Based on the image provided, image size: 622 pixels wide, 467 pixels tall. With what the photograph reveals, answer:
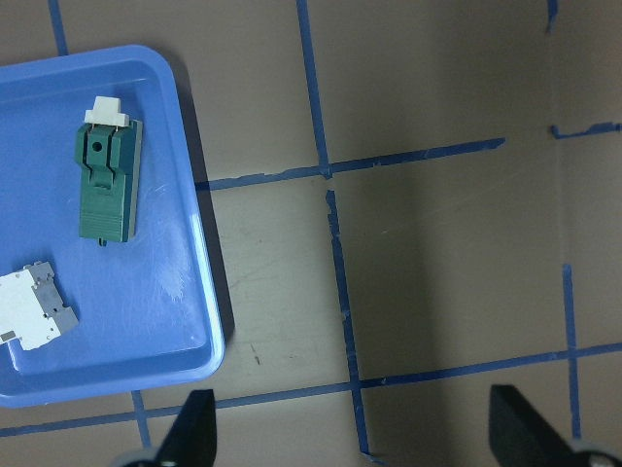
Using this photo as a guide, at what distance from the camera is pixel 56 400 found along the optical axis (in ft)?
1.552

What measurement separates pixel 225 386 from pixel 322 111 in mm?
313

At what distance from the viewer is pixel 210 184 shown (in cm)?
46.4

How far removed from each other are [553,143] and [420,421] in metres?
0.332

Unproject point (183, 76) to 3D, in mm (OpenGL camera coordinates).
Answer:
(-130, 158, -448)

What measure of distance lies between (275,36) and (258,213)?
0.176 metres

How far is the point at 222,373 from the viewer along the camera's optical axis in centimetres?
49.4

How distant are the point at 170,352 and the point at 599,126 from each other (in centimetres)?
50.8

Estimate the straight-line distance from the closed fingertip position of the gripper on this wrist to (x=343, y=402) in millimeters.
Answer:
365

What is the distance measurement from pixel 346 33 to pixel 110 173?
0.874ft

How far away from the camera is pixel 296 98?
0.454m

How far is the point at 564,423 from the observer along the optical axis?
50.9 cm

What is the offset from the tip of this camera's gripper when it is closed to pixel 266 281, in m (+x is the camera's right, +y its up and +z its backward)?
(-0.062, 0.008, -0.320)

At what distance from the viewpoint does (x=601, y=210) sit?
1.556ft

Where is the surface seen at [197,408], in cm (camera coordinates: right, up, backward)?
(-3.4, -5.0, -13.1)

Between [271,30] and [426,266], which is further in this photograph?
[426,266]

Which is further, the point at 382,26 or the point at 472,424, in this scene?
the point at 472,424

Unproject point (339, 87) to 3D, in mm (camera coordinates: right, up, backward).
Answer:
(26, 149, -452)

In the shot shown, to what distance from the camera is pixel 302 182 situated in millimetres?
466

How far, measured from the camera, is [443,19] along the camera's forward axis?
444 millimetres

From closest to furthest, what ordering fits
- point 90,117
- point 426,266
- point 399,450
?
point 90,117, point 426,266, point 399,450

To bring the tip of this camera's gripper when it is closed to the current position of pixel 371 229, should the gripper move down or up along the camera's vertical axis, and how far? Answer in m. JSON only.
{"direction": "up", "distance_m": 0.064}

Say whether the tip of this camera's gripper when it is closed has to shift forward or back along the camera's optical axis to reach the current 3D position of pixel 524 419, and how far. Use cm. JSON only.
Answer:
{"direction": "back", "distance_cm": 3.9}

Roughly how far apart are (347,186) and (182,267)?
0.193 m

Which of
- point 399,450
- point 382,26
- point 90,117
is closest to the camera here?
point 90,117

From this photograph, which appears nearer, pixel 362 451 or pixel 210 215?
pixel 210 215

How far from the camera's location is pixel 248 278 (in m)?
0.479
